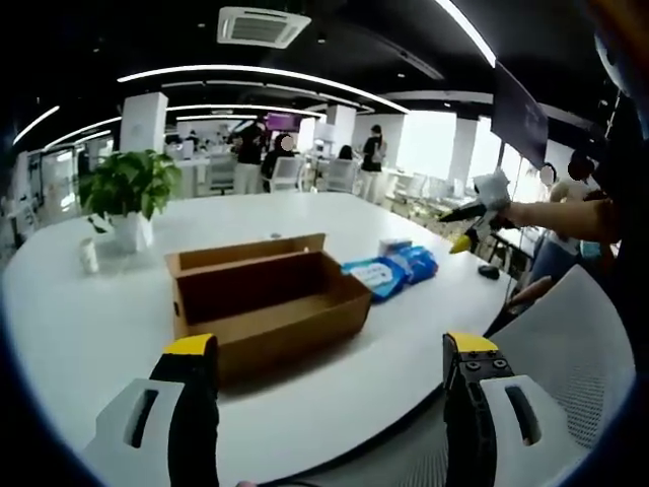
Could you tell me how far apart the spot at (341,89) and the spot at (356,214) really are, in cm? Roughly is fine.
558 cm
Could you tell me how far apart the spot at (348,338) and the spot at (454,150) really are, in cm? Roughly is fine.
549 cm
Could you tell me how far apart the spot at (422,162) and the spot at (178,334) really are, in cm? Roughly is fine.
593 cm
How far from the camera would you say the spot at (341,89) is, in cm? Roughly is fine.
484 cm
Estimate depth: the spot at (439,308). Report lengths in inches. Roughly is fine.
17 in
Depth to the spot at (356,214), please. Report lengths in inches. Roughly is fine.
40 in
